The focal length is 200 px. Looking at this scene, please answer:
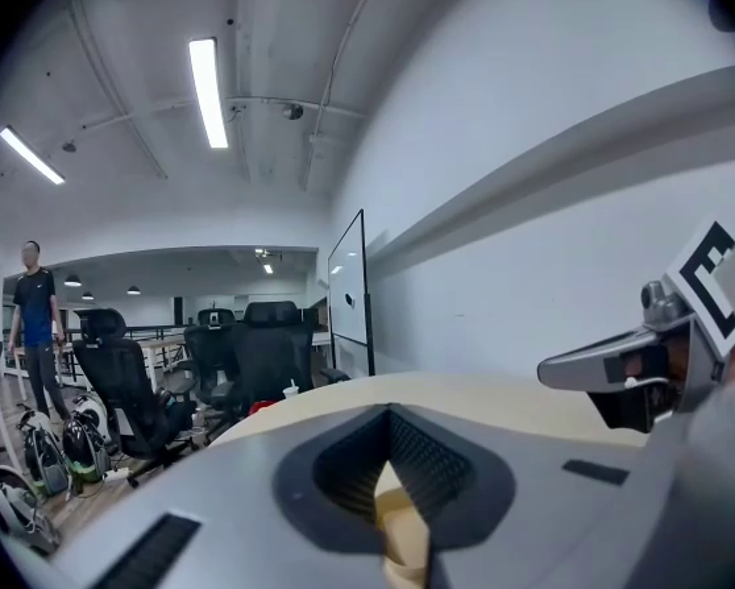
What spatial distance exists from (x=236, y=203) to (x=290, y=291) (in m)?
2.64

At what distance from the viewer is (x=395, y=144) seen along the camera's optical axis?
120.5 centimetres

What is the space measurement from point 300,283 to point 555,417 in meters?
5.32

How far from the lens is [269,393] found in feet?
3.48

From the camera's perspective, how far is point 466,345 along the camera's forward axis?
2.828 ft

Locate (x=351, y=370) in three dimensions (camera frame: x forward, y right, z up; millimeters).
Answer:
(2621, -238, -1059)

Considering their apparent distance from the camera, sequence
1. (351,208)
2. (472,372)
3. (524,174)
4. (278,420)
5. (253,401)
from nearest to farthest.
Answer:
1. (278,420)
2. (524,174)
3. (472,372)
4. (253,401)
5. (351,208)

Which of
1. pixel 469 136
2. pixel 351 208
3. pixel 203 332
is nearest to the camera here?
pixel 469 136

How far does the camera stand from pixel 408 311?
1350mm

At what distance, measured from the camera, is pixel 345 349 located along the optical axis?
9.354ft

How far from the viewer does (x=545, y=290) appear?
1.741ft

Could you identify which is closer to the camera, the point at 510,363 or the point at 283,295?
the point at 510,363

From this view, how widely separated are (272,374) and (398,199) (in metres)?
1.34

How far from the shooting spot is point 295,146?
230.6cm

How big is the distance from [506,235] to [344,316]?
1.32 meters

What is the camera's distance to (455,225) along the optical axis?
3.112 feet

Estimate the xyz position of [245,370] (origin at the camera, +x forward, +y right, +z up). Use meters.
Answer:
(1.048, -0.740, -0.447)

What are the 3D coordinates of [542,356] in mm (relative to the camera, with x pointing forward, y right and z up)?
(522, 608, -210)

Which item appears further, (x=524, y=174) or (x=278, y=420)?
(x=524, y=174)

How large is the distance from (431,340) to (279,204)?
3130mm

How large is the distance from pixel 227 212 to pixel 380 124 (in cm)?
256.2

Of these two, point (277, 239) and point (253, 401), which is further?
point (277, 239)

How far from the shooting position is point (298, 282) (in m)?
5.07
